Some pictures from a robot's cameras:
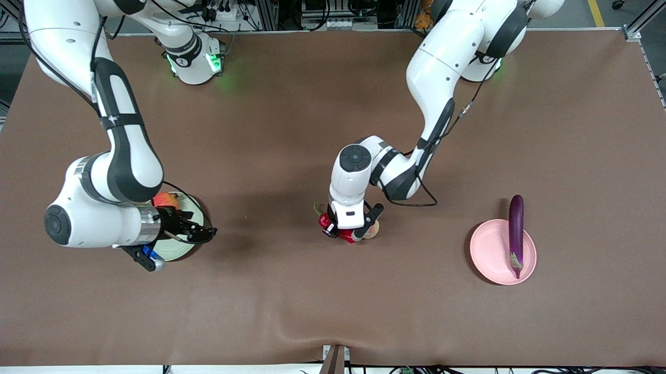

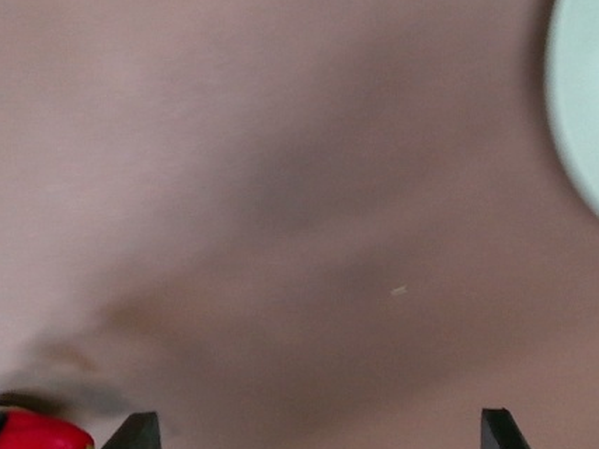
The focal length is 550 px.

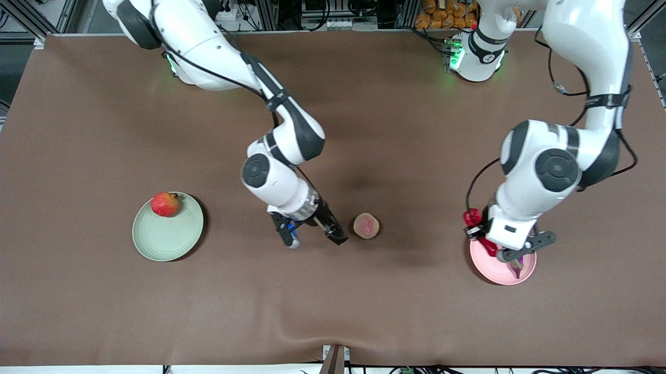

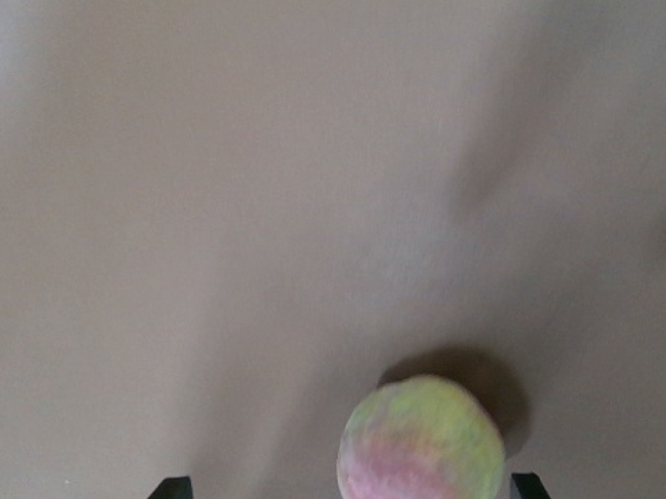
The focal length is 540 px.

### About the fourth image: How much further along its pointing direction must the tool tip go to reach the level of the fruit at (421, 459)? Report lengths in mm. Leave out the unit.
51

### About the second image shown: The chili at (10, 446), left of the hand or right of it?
left

